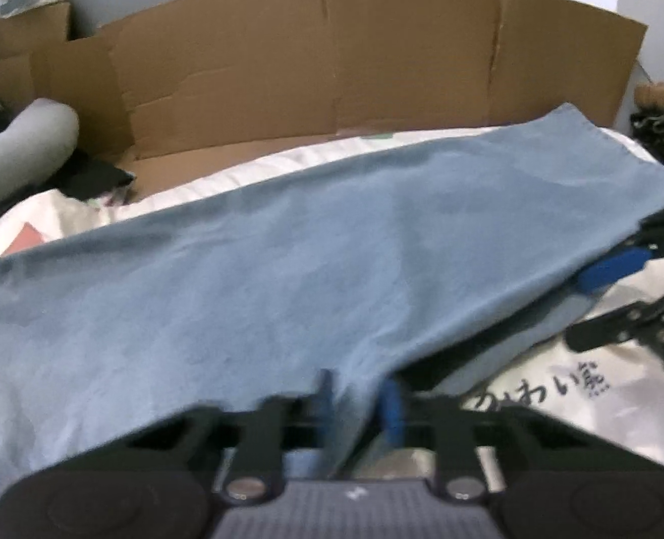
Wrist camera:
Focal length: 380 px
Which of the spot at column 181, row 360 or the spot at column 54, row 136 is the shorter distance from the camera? The spot at column 181, row 360
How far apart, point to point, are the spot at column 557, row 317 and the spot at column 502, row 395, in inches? 2.6 in
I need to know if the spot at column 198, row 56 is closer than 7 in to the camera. No
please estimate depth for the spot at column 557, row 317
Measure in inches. 8.0 in
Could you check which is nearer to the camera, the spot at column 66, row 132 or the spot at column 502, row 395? The spot at column 502, row 395
